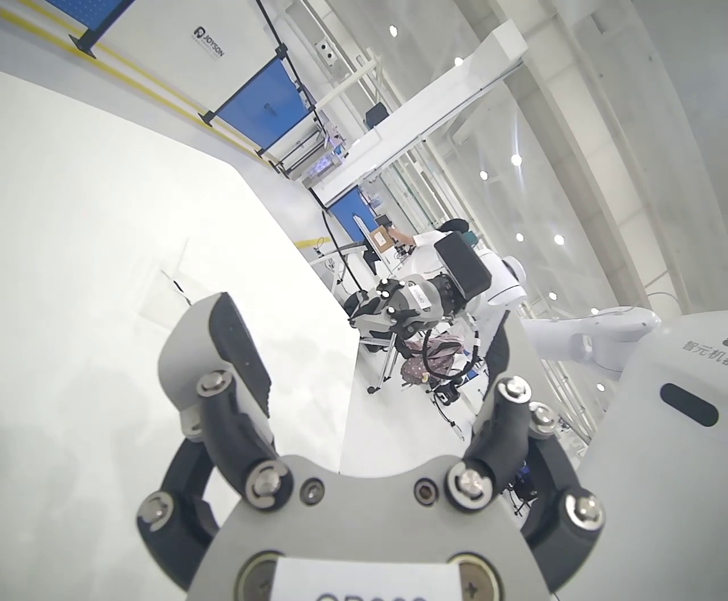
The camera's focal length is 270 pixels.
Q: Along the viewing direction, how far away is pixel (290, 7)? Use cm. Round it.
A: 369 centimeters
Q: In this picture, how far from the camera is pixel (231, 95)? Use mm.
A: 2782 millimeters
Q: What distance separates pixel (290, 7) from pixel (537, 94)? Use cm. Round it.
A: 374 centimeters
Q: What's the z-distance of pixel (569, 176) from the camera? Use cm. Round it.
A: 368 centimeters
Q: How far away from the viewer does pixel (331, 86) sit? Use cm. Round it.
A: 442 centimeters
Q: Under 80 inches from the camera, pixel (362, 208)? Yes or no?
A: no
